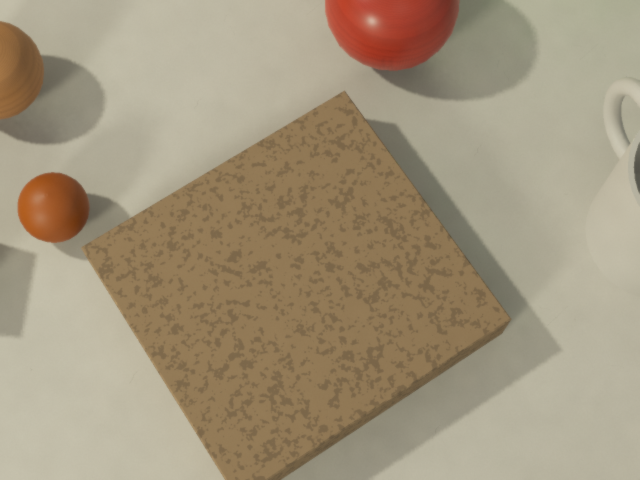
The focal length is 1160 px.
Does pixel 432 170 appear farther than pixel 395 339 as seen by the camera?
Yes

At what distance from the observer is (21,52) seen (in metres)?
0.654

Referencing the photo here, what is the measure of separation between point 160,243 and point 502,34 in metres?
0.250

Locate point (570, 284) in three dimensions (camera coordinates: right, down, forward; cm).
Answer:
(14.3, 2.5, 66.4)

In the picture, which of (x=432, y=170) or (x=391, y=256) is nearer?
(x=391, y=256)

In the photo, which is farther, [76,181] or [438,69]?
[438,69]

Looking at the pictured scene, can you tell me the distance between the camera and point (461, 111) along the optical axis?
2.289ft

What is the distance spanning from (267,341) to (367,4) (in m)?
0.195

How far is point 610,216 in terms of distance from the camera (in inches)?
24.48

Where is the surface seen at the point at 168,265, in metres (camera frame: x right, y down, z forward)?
(-0.082, 0.014, 0.630)

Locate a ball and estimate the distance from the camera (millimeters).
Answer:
(53, 207), 635 millimeters

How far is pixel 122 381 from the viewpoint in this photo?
0.644 m

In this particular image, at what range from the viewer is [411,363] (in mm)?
614

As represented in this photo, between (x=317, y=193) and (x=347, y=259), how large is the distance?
42mm

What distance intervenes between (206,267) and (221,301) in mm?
21

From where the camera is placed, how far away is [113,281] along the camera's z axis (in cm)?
62.7

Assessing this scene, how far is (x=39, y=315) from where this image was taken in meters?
0.655

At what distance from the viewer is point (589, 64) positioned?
2.324ft
